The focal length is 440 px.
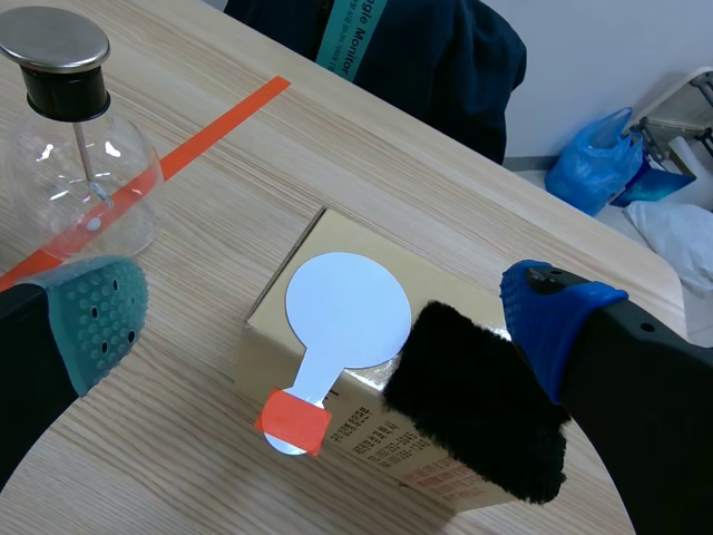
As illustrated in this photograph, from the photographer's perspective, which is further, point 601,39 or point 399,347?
point 601,39

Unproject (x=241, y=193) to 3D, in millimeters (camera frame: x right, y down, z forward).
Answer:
(-111, -65, 397)

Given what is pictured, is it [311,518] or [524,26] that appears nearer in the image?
[311,518]

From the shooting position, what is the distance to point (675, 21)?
58.20 inches

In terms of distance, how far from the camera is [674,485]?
6.5cm

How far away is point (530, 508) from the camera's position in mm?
310

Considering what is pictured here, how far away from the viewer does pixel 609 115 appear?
5.914ft

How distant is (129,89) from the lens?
429 millimetres

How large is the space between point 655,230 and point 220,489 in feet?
7.18

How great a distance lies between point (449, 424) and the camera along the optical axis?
0.694ft

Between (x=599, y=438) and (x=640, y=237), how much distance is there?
223.7 centimetres

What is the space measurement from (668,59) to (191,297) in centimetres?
200.1

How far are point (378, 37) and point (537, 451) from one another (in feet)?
1.66

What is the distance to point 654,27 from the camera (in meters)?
1.47

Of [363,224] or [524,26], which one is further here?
[524,26]

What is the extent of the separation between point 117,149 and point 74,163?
2.6 centimetres

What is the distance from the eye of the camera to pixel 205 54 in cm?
49.8

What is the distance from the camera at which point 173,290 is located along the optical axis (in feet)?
1.07

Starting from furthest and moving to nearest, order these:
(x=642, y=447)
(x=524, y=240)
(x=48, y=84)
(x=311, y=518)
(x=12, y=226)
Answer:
(x=524, y=240), (x=12, y=226), (x=311, y=518), (x=48, y=84), (x=642, y=447)

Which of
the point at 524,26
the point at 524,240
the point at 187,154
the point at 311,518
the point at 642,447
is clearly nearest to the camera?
the point at 642,447

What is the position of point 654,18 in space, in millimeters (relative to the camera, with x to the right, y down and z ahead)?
(973, -826, 1437)

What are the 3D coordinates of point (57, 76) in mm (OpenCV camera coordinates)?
(-155, -95, 217)

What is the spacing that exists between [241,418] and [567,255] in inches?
15.04
